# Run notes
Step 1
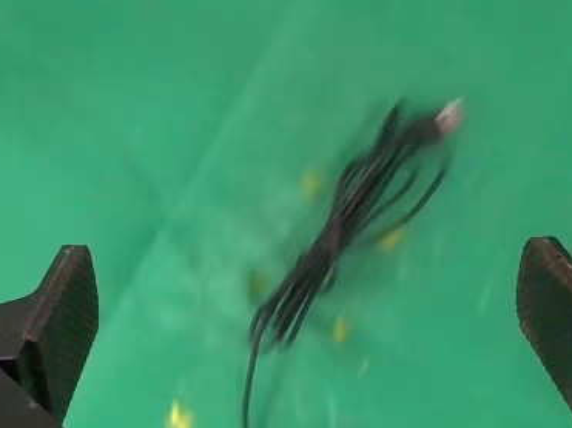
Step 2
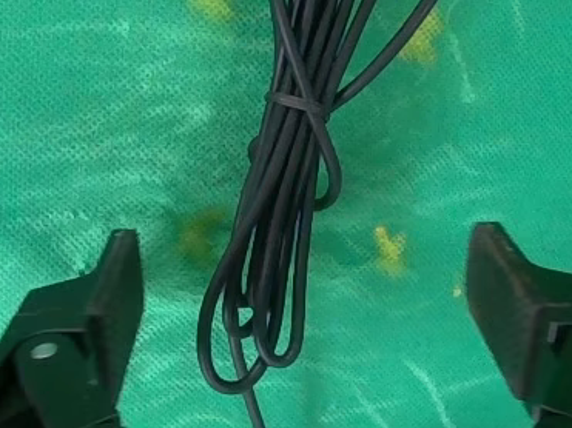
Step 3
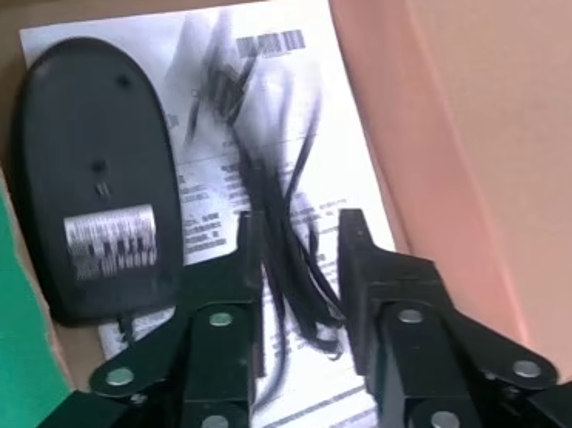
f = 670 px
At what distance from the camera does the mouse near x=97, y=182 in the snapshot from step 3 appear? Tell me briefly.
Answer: The camera is 0.248 meters from the mouse near x=97, y=182 in the snapshot from step 3.
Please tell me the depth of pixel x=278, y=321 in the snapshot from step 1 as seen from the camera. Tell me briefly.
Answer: It's about 0.363 meters away.
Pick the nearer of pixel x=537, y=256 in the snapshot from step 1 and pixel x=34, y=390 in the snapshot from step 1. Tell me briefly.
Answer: pixel x=34, y=390 in the snapshot from step 1
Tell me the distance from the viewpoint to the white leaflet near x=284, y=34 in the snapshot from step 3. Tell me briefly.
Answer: Depth: 0.315 meters.
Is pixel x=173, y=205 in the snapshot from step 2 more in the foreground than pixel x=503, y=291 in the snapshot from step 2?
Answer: Nope
